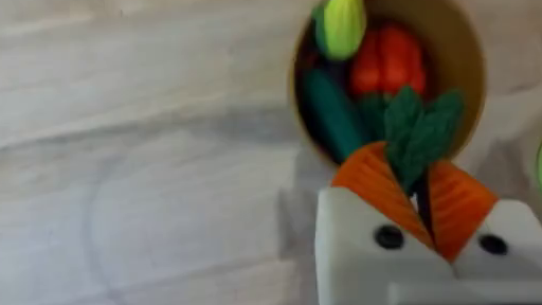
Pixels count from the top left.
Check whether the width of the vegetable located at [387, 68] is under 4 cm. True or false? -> false
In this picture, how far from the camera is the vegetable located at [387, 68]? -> 29.4 cm
